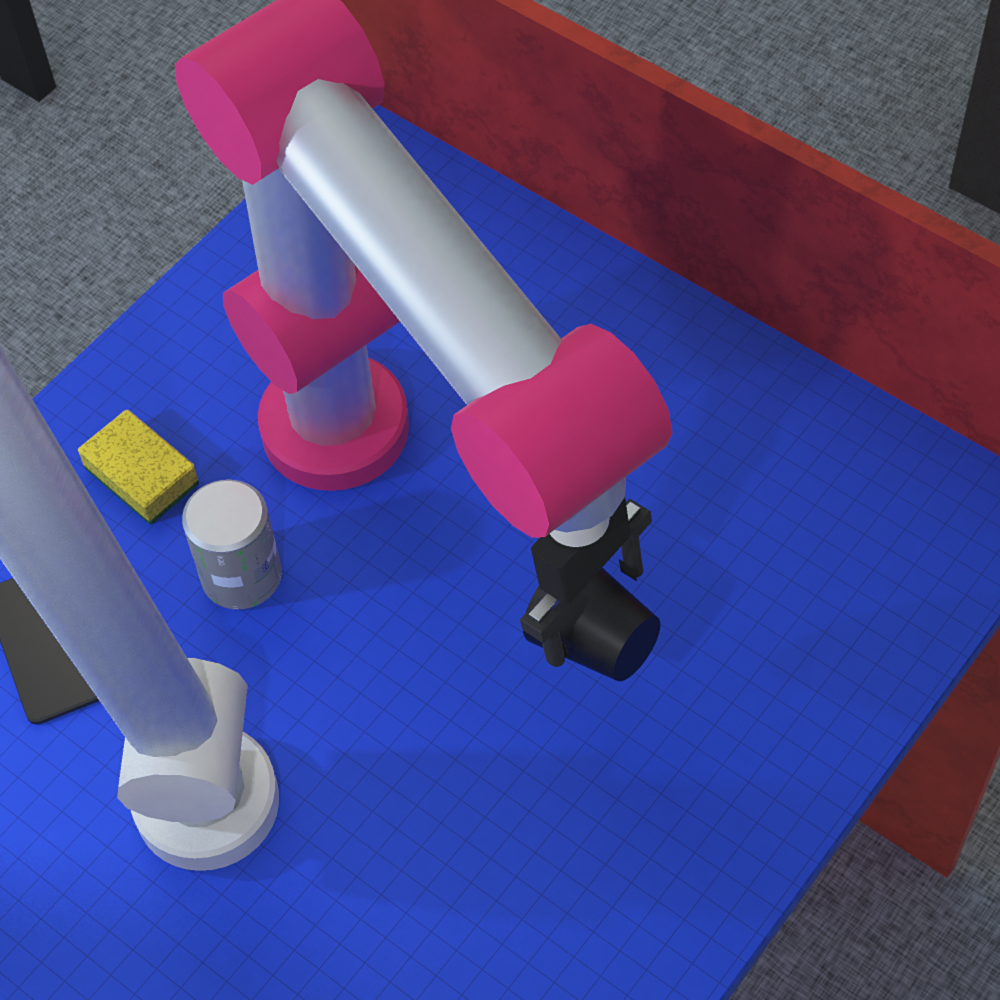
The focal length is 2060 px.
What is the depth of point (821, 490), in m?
1.903
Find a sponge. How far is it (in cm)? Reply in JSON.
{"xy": [138, 466], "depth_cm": 190.5}
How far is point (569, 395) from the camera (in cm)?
141.7
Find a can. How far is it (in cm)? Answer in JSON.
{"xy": [232, 544], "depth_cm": 176.7}
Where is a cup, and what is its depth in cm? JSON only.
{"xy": [605, 628], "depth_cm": 164.7}
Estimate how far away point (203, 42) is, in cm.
348.0
